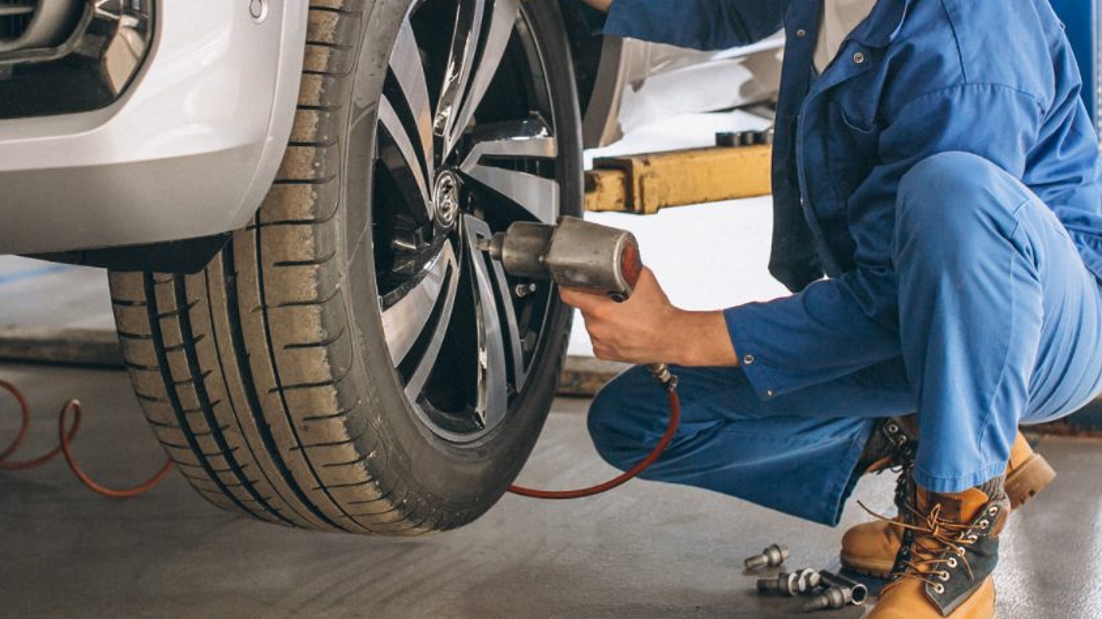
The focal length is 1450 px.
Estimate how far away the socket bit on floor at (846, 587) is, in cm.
163.9
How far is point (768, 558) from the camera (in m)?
1.725
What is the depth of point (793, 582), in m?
1.653
